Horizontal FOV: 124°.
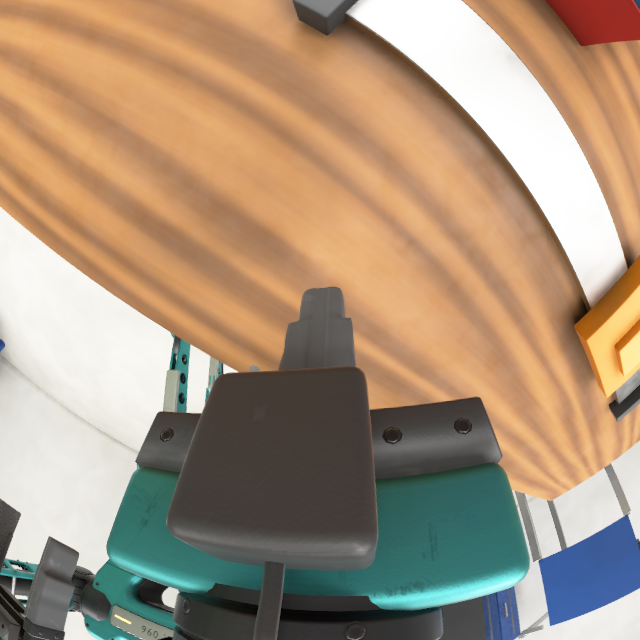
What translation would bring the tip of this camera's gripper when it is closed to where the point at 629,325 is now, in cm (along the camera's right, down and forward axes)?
(32.5, 1.1, 3.2)

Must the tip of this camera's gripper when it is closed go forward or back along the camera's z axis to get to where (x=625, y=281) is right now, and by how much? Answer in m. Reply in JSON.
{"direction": "forward", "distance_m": 0.022}

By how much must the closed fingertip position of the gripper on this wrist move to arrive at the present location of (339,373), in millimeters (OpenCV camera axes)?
(1, 15, -104)

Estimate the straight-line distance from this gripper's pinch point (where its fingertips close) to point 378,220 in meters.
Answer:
0.085

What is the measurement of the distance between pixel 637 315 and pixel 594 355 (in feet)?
0.232

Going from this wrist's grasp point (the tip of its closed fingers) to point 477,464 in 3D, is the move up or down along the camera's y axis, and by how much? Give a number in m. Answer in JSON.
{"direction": "down", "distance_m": 0.038}

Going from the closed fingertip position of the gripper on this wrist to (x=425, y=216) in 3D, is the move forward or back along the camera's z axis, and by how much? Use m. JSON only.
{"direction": "forward", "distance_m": 0.035}

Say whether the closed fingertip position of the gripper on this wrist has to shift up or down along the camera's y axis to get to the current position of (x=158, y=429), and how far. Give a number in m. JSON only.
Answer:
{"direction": "down", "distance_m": 0.037}

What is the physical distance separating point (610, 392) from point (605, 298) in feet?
0.544

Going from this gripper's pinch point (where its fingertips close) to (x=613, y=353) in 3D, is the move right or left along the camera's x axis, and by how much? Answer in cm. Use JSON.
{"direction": "right", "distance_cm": 32.4}

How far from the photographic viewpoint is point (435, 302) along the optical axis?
0.769 ft

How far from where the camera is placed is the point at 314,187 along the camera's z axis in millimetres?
186

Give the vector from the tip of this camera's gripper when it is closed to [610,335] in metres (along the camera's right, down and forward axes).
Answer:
(0.295, 0.021, 0.040)

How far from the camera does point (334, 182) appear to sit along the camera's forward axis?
0.184 metres

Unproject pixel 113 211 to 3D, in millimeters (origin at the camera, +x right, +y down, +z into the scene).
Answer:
(-173, -91, 194)

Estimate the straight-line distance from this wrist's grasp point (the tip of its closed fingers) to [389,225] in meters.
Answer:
0.088

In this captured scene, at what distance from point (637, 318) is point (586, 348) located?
0.246 ft

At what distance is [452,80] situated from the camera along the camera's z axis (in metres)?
0.126

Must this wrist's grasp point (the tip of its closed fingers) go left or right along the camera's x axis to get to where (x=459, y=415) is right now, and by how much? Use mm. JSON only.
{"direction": "right", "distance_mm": 32}

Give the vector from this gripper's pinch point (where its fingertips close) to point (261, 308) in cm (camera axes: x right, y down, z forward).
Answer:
(-5.2, -0.4, 8.7)
